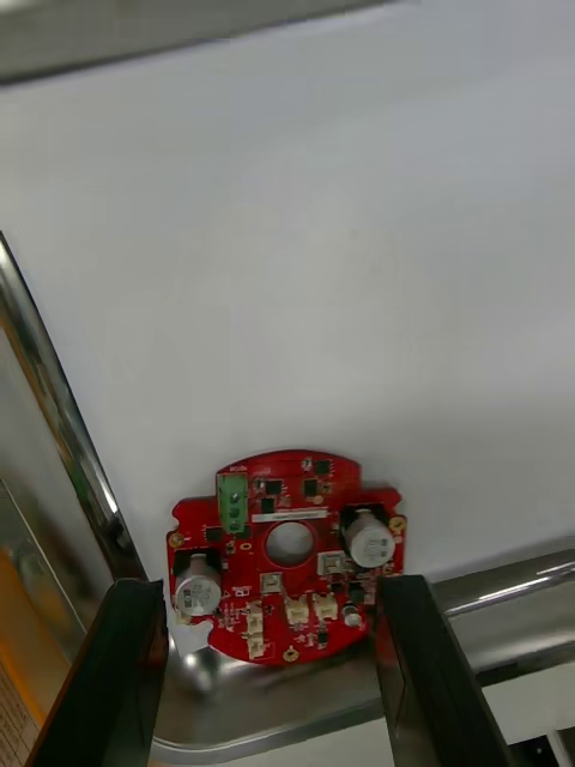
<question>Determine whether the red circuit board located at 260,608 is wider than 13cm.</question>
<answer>No.</answer>
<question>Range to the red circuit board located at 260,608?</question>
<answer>18.0cm, roughly.</answer>
